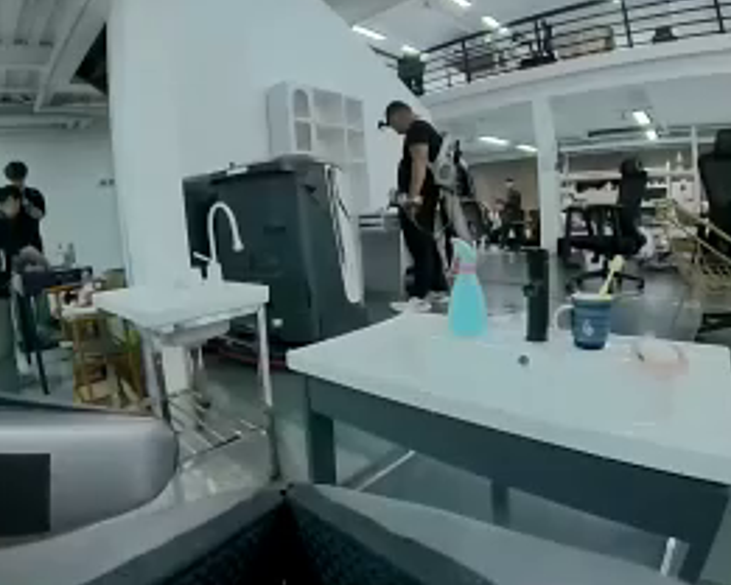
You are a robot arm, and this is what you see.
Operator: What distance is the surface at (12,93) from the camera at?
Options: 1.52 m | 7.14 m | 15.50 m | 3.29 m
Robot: 3.29 m
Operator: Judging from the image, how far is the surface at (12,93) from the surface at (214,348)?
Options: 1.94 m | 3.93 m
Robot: 3.93 m
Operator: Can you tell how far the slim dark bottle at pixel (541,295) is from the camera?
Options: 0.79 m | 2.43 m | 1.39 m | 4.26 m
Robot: 0.79 m
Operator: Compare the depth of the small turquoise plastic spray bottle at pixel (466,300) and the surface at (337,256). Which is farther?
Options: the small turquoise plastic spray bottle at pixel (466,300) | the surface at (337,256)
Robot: the surface at (337,256)
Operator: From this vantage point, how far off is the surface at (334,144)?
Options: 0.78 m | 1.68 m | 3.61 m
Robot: 3.61 m
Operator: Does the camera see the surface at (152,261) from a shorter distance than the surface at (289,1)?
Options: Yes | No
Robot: Yes
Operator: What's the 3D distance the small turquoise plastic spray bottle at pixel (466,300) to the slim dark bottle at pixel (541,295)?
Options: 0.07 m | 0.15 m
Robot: 0.15 m
